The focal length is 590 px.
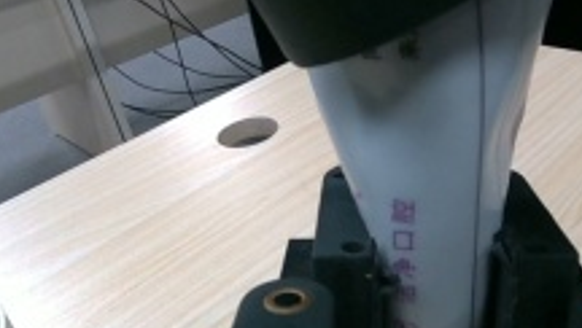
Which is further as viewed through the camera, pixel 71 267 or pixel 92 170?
pixel 92 170

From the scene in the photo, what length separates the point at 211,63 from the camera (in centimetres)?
188.1

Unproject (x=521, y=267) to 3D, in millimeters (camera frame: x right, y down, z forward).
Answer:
(30, 13, 72)

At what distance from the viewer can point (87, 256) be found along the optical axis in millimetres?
377

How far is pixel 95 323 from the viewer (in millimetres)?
322

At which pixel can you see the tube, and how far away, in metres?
[435, 248], 0.076 metres

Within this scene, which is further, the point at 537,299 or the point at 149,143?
the point at 149,143

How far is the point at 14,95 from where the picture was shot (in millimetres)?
1539

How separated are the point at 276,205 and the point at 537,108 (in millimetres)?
207

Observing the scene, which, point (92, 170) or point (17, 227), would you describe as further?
point (92, 170)

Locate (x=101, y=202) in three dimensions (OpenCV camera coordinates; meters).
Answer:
(-0.131, 0.027, 0.431)

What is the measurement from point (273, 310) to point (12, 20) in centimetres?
158.5

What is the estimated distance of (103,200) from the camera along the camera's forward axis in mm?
433

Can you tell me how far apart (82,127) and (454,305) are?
1902 mm

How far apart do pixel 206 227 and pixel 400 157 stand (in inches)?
12.35

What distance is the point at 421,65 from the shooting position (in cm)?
6.7

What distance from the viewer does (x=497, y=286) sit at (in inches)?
3.09

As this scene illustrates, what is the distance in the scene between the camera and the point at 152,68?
1.953 m
